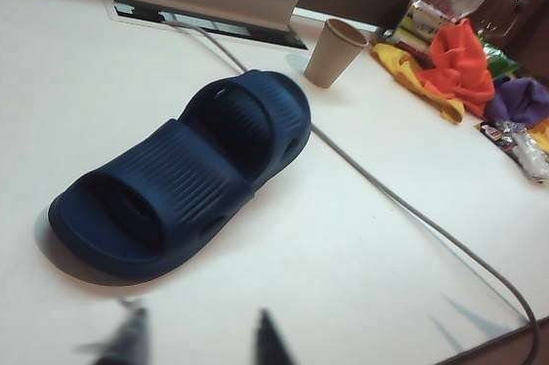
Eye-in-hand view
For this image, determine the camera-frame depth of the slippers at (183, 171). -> Roughly 38.8 cm from the viewpoint.
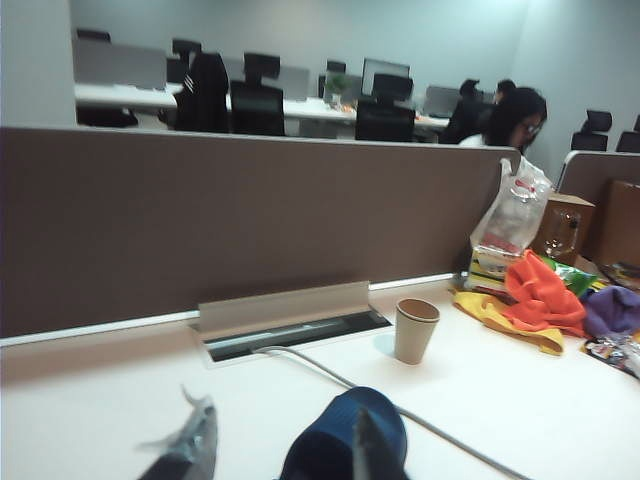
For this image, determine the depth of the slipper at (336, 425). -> Roughly 50.3 cm from the viewpoint.
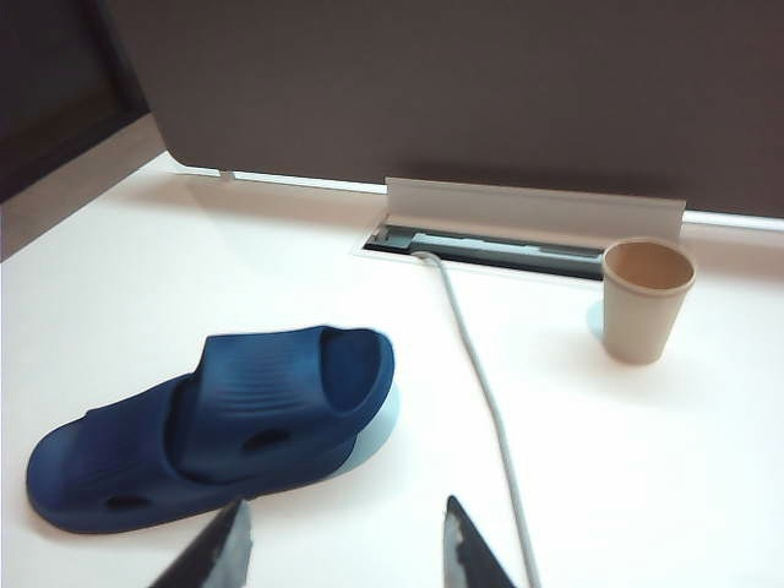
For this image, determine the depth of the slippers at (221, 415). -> Roughly 40.6 cm from the viewpoint.
